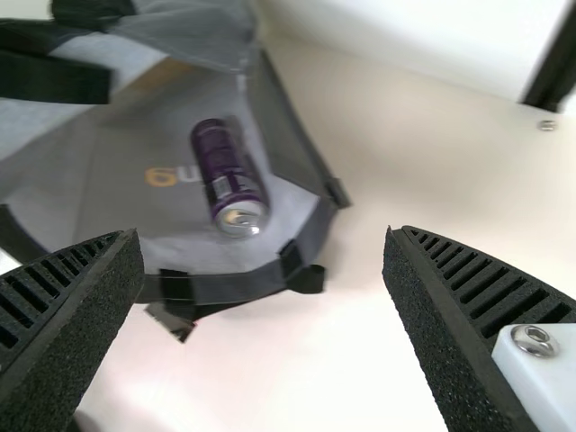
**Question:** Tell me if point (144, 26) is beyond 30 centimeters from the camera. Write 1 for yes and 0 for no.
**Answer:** 0

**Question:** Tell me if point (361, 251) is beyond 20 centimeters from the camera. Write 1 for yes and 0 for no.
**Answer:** 1

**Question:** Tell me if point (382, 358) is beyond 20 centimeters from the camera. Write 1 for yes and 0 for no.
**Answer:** 1

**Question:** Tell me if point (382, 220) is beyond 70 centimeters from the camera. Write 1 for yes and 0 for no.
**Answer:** 0

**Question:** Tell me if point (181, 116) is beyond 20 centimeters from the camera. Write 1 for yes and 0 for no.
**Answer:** 1

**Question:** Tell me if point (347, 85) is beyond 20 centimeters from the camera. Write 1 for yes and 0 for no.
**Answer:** 1

